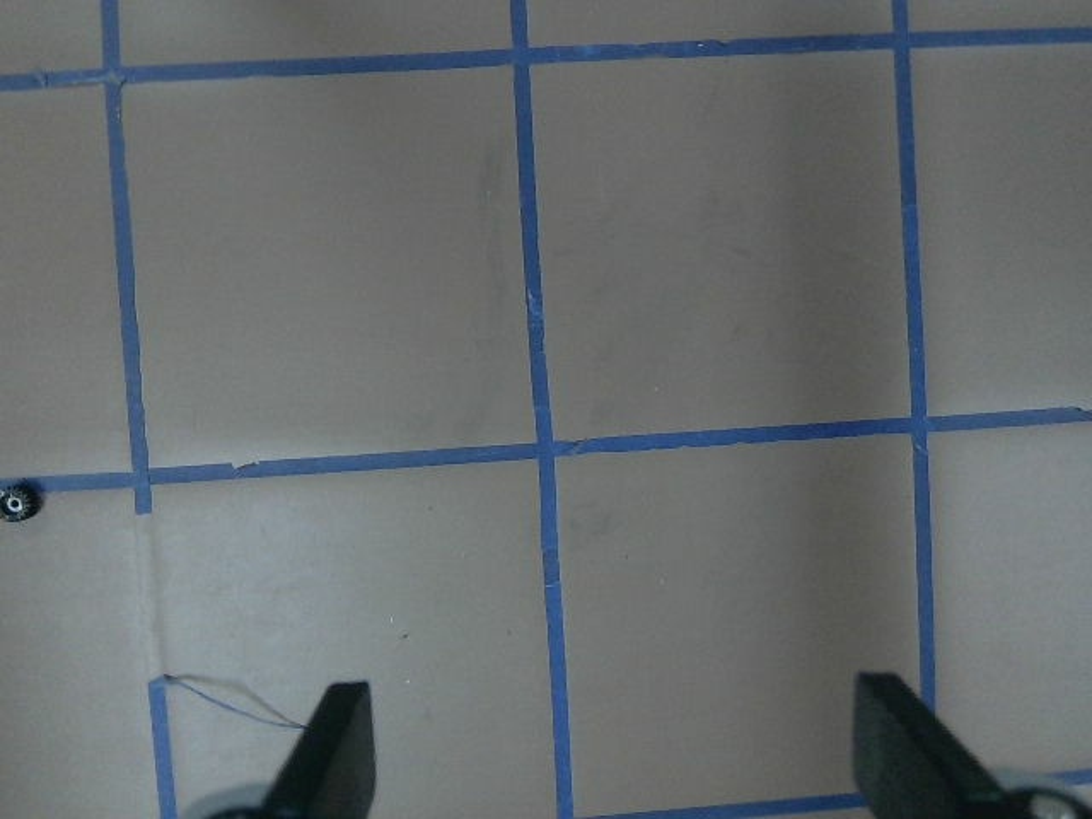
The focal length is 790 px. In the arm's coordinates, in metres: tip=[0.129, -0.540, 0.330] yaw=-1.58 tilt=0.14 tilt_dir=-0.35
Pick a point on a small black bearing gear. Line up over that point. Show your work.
Small black bearing gear: at (21, 502)
Going straight down, the gripper lands at: (546, 516)
Offset right in the image ~ -0.313 m
Offset up in the image ~ 0.018 m
Image right, in the arm's axes = (cos(yaw), sin(yaw)) = (cos(-1.58), sin(-1.58)) = (-0.009, -1.000)
Image up, in the arm's axes = (-sin(yaw), cos(yaw)) = (1.000, -0.009)
Move = offset right * image right + offset up * image up = -0.313 * (-0.009, -1.000) + 0.018 * (1.000, -0.009) = (0.021, 0.313) m
Target = tip + move = (0.129, -0.540) + (0.021, 0.313) = (0.150, -0.227) m
Length of the move = sqrt(0.021**2 + 0.313**2) = 0.314 m
Lined up to begin with (within 0.02 m)? 0.314 >= 0.02, so no
